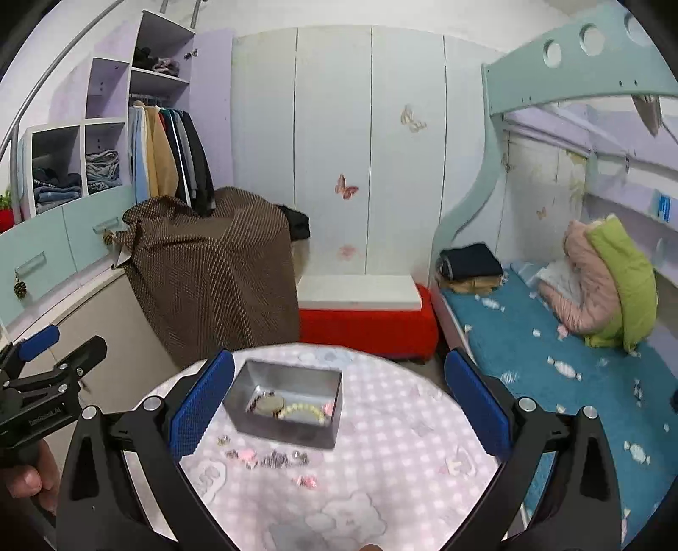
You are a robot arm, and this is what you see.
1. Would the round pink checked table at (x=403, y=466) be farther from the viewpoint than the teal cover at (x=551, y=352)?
no
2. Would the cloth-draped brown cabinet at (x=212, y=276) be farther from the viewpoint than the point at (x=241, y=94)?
no
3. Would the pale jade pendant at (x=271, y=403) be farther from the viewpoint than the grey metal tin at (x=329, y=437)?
yes
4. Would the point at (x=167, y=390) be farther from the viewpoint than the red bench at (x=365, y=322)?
no
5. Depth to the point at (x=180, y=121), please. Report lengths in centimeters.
94.7
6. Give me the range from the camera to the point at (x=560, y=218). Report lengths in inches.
47.8
